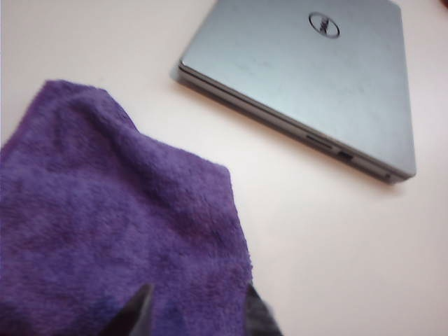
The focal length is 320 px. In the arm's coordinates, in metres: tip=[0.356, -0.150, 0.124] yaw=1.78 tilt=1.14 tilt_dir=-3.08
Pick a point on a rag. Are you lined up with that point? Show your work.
Rag: pixel (120, 225)
Where the gripper would land if it went straight down: (167, 325)
Error right in the image ≈ -0.029 m
Error up in the image ≈ 0.046 m
Image right, in the arm's axes = (cos(yaw), sin(yaw)) = (cos(1.78), sin(1.78)) = (-0.208, 0.978)
Image up, in the arm's axes = (-sin(yaw), cos(yaw)) = (-0.978, -0.208)
Move = error right · image right + error up · image up = -0.029 · (-0.208, 0.978) + 0.046 · (-0.978, -0.208) = (-0.039, -0.038) m
New position = tip + move = (0.356, -0.150) + (-0.039, -0.038) = (0.317, -0.188) m
Distance to move = √((-0.039)² + (-0.038)²) = 0.054 m
Lined up (within 0.02 m)? 0.054 ≥ 0.02, so no
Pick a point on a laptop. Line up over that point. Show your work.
Laptop: pixel (315, 76)
Where the gripper would land if it went straight down: (167, 325)
Error right in the image ≈ 0.113 m
Error up in the image ≈ 0.222 m
Image right, in the arm's axes = (cos(yaw), sin(yaw)) = (cos(1.78), sin(1.78)) = (-0.208, 0.978)
Image up, in the arm's axes = (-sin(yaw), cos(yaw)) = (-0.978, -0.208)
Move = error right · image right + error up · image up = 0.113 · (-0.208, 0.978) + 0.222 · (-0.978, -0.208) = (-0.241, 0.064) m
New position = tip + move = (0.356, -0.150) + (-0.241, 0.064) = (0.115, -0.086) m
Distance to move = √((-0.241)² + 0.064²) = 0.249 m
Lined up to begin with (within 0.02 m)? 0.249 ≥ 0.02, so no
